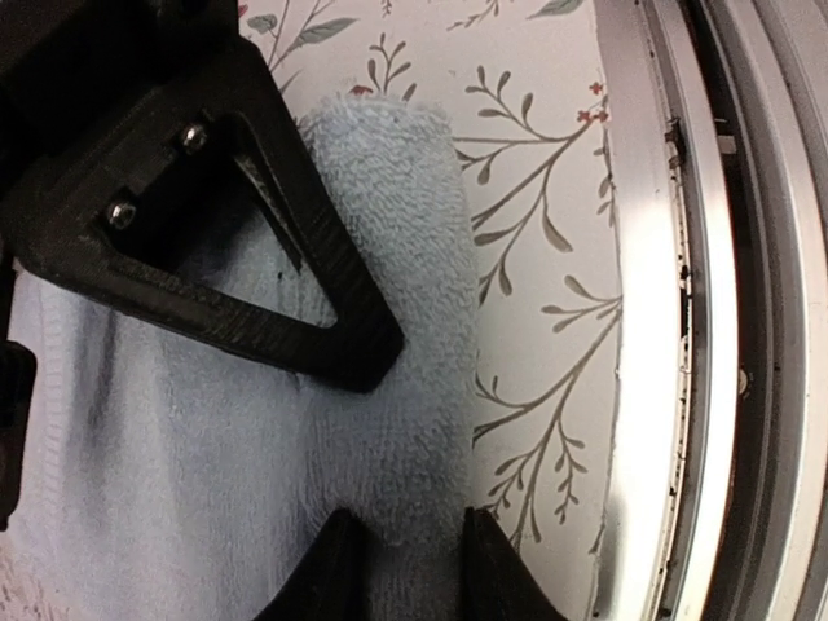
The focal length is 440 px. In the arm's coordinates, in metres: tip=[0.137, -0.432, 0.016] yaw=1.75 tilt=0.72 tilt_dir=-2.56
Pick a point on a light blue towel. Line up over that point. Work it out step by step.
Light blue towel: at (188, 466)
Going straight down, the gripper lands at: (411, 527)
Gap right in the image ≈ -0.076 m
Gap up in the image ≈ 0.007 m
Image right, in the arm's axes = (cos(yaw), sin(yaw)) = (cos(1.75), sin(1.75)) = (-0.178, 0.984)
Image up, in the arm's axes = (-sin(yaw), cos(yaw)) = (-0.984, -0.178)
Move = gap right × image right + gap up × image up = -0.076 × (-0.178, 0.984) + 0.007 × (-0.984, -0.178) = (0.007, -0.076) m
Goal = tip + move = (0.137, -0.432) + (0.007, -0.076) = (0.144, -0.508) m
Length of the move = √(0.007² + (-0.076)²) = 0.076 m
Lined up already (within 0.02 m)? 0.076 ≥ 0.02, so no
